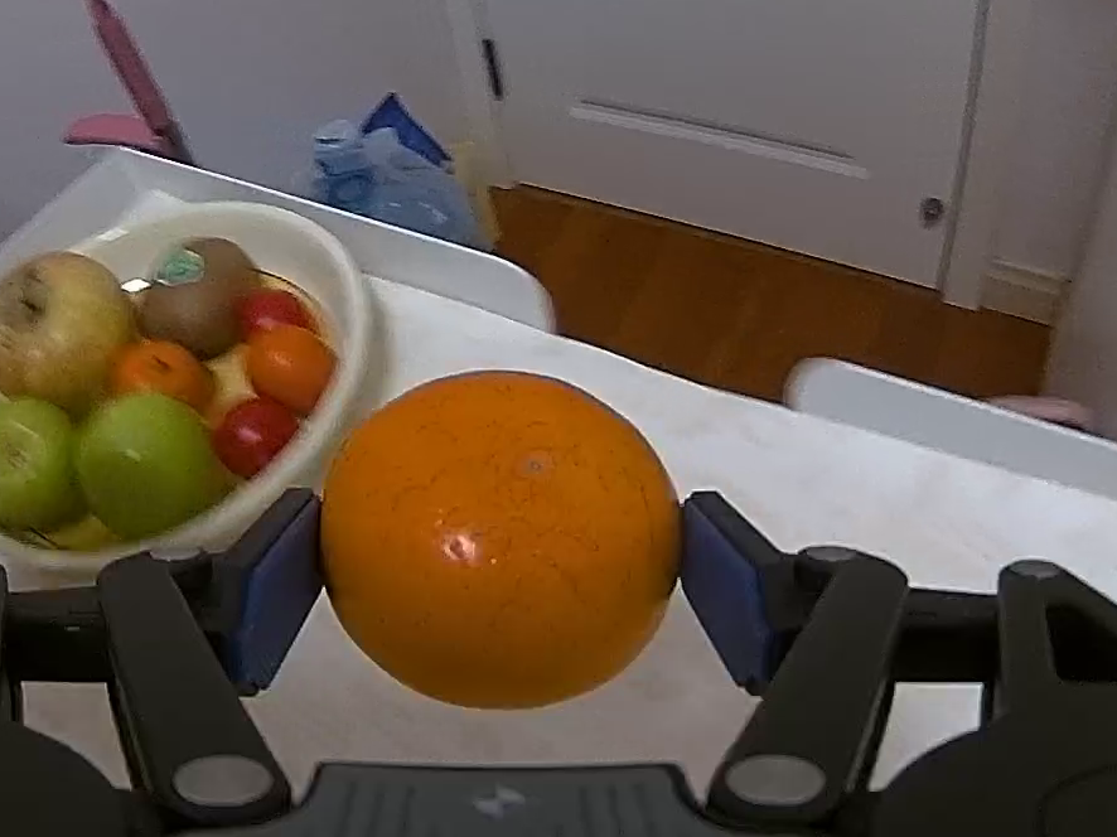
With the orange @ (x=499, y=526) as the reference, the white bowl @ (x=283, y=242) lies to the left in the picture.
In this shot, the vertical image direction of the white bowl @ (x=283, y=242) with respect to the orange @ (x=499, y=526) is up.
toward the orange @ (x=499, y=526), the camera-relative depth direction for the white bowl @ (x=283, y=242): closer
